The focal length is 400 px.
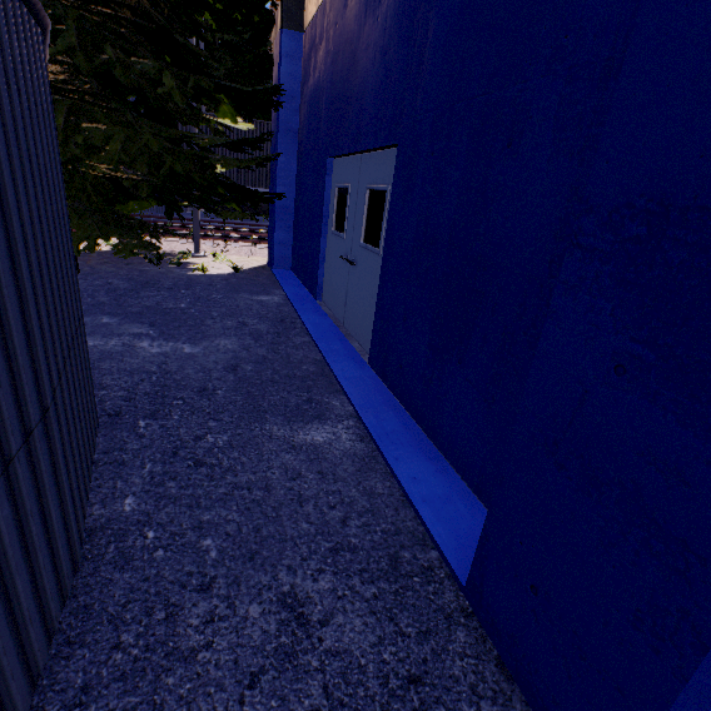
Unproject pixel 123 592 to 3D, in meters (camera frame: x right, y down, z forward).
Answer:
(-1.20, 1.22, 2.02)

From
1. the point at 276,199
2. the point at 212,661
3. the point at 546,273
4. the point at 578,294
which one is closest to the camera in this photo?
the point at 578,294

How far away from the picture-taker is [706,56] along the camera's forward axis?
1.14 meters

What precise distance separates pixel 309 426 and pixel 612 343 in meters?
2.71

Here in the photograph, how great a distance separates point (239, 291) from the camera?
7.94m

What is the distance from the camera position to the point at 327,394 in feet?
14.1

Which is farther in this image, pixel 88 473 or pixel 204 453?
pixel 204 453

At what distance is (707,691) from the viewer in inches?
47.0

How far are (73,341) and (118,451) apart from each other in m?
1.00

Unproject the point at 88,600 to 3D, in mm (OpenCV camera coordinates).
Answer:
(-1345, 1230, 1963)

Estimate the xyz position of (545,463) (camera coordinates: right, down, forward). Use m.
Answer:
(0.79, 0.45, 1.71)

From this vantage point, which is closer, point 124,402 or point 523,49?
point 523,49

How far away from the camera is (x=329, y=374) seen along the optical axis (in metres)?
4.77

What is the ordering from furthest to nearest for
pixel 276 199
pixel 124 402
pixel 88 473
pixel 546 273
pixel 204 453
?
pixel 276 199
pixel 124 402
pixel 204 453
pixel 88 473
pixel 546 273

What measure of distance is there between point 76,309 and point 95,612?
6.21 ft

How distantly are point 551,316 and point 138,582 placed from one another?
7.93ft

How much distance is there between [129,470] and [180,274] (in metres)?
6.76

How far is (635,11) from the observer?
1.84m

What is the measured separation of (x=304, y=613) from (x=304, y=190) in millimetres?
8152

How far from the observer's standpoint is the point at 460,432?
3176 mm

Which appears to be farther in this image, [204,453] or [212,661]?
[204,453]

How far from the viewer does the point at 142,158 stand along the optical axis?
5.98 m

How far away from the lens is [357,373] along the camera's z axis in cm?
478
